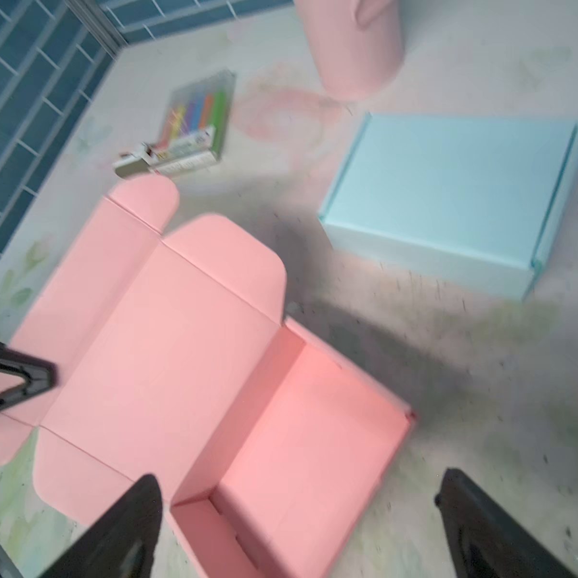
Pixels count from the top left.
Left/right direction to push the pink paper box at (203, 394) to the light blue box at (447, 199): right.
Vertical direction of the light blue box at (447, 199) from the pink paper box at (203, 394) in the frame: up
